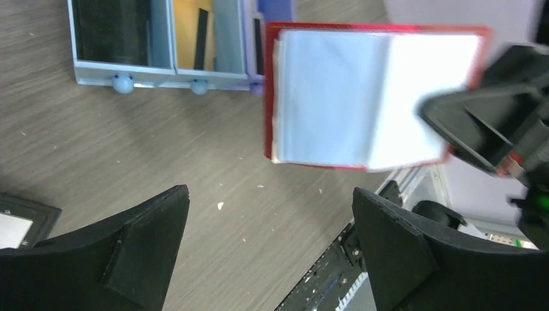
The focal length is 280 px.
How far are the fingers' ends from the red cover at x=275, y=27?
Answer:
0.106 m
